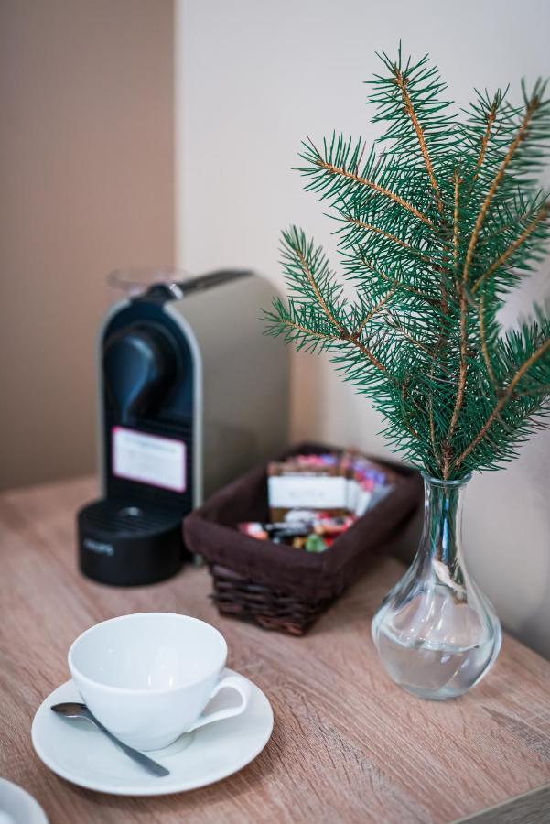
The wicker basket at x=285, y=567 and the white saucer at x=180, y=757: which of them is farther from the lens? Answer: wicker basket
